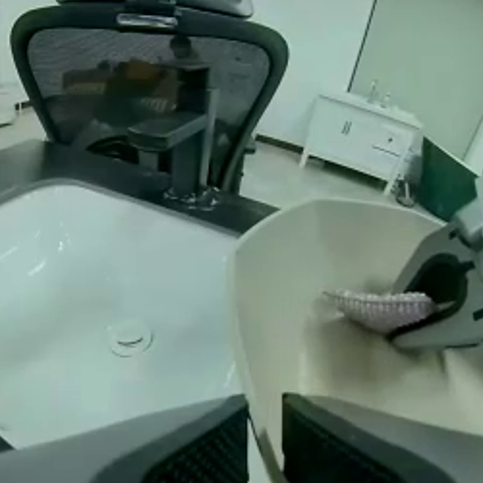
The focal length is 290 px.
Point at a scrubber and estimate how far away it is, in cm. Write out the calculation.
Location: (379, 308)
Edges: (338, 312), (431, 314)
Size in the image = sqrt((431 - 338)^2 + (314 - 312)^2) = 93 px
Actual size ≈ 7.2 cm
Distance from the camera = focal length * actual size / size in the image = 290 * 7.2 / 93 = 22.5 cm
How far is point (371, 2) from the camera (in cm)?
235.1
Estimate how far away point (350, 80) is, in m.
2.827
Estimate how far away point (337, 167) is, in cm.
315.4
